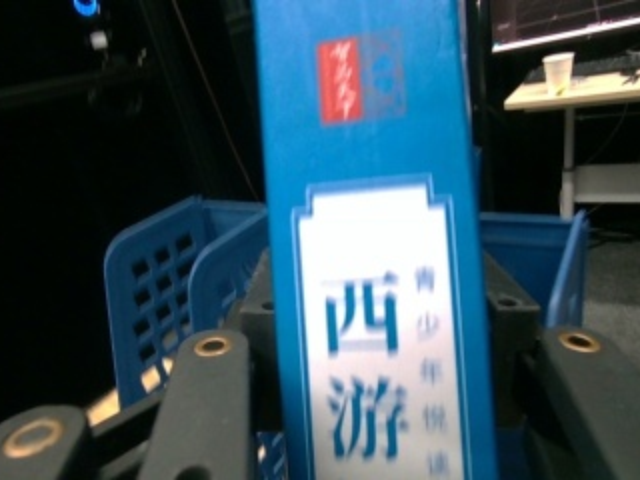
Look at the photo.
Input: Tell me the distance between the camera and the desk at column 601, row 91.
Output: 1.164 m
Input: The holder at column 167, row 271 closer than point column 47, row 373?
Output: yes
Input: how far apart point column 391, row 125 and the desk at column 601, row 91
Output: 1.389 m
